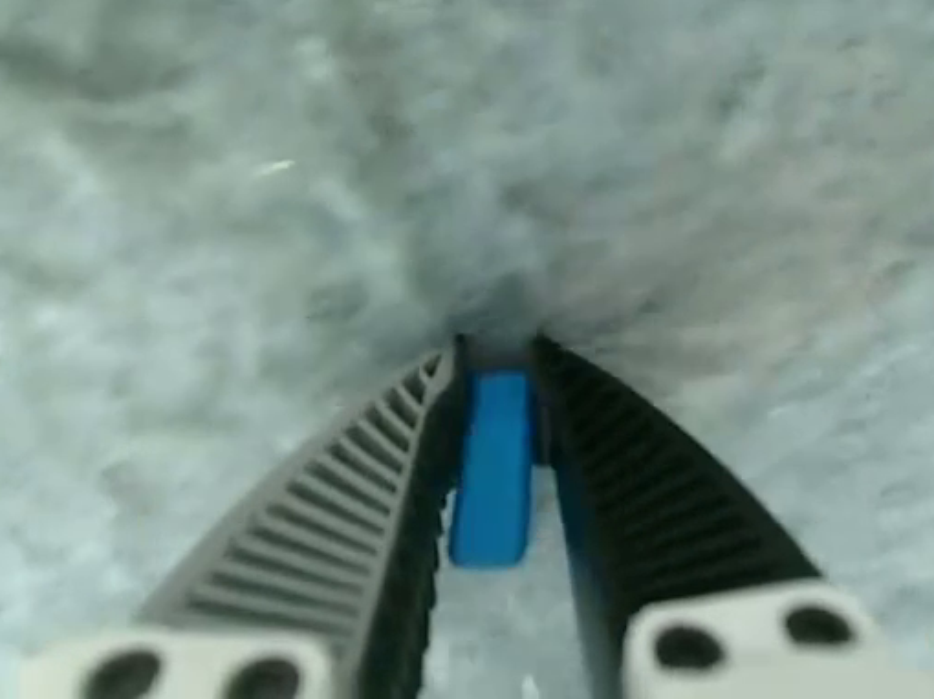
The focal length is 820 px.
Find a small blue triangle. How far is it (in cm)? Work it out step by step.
Pixel: (495, 496)
Edge pixels: (486, 568), (504, 373)
Apparent size = √((504 − 486)² + (568 − 373)²) = 196 px
Physical size ≈ 2.5 cm
Depth = focal length × physical size / apparent size = 820 × 2.5 / 196 = 10.5 cm
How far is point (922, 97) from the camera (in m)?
0.100
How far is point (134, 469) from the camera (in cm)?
12.4
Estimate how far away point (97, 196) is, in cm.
10.2
